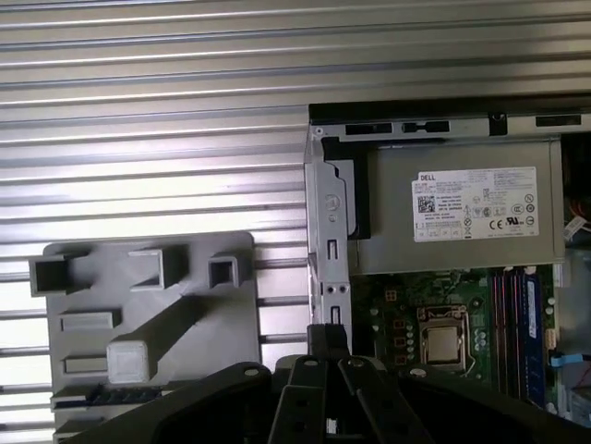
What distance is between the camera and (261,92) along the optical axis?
0.38 metres

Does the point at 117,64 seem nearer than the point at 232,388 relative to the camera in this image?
No

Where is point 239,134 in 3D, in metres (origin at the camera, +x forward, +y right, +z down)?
(0.378, -0.058, -0.094)

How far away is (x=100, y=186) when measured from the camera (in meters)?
0.38

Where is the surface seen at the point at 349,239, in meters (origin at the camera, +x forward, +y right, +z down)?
(0.213, 0.031, 0.008)

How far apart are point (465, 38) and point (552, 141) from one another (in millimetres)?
206

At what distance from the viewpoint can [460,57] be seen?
0.37m

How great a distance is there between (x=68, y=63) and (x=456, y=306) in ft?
1.55

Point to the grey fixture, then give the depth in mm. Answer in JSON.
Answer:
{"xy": [218, 331], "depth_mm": 376}

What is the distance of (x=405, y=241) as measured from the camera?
223mm

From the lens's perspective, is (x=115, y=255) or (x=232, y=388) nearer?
(x=232, y=388)

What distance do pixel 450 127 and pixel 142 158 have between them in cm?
30.1

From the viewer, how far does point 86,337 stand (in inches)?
14.73

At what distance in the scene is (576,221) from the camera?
1.104 feet

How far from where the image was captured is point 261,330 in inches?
15.04

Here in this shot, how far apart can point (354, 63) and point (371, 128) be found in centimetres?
19.7

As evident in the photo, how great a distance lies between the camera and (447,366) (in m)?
0.36
